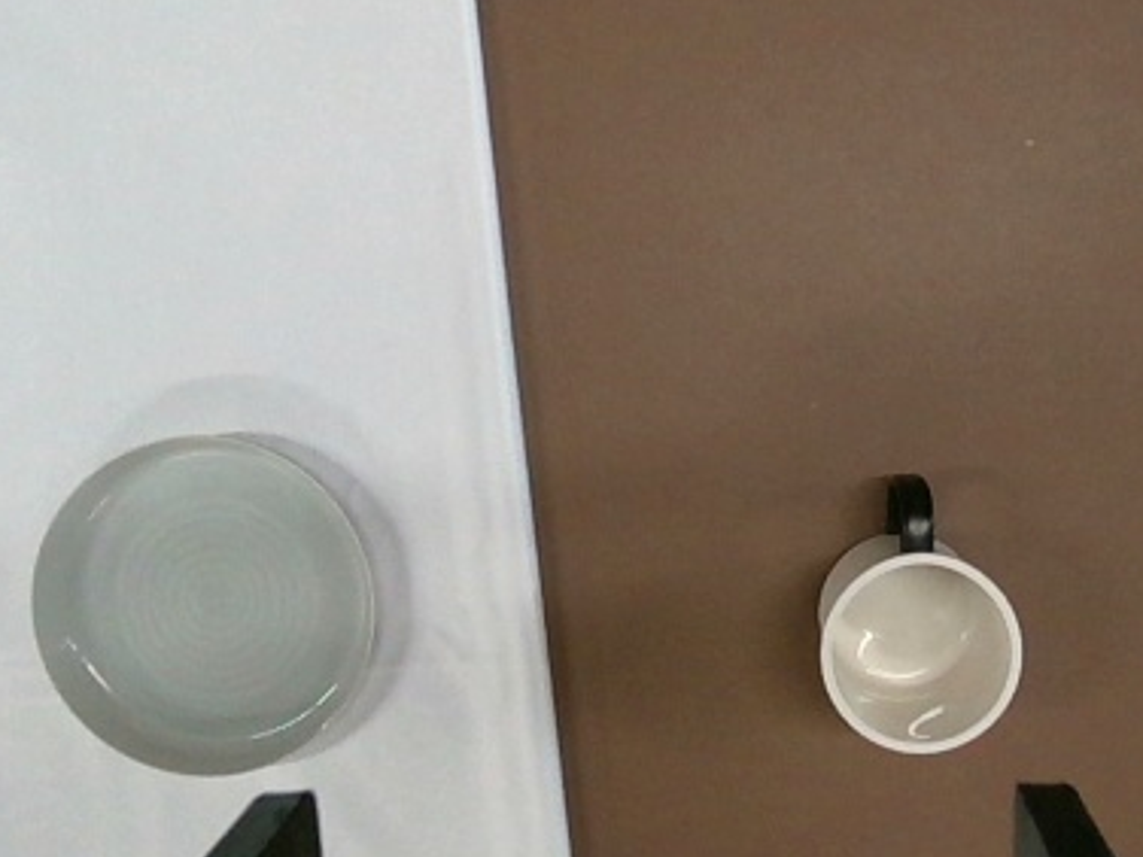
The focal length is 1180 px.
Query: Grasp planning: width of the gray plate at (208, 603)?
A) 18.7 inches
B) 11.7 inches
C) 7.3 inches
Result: C
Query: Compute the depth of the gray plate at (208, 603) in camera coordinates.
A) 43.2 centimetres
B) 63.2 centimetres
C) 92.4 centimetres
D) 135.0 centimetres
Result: B
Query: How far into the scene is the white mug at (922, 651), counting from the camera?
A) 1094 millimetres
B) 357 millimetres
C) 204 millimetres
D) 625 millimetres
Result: D
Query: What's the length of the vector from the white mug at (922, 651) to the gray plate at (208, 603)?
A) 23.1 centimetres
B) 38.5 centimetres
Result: B
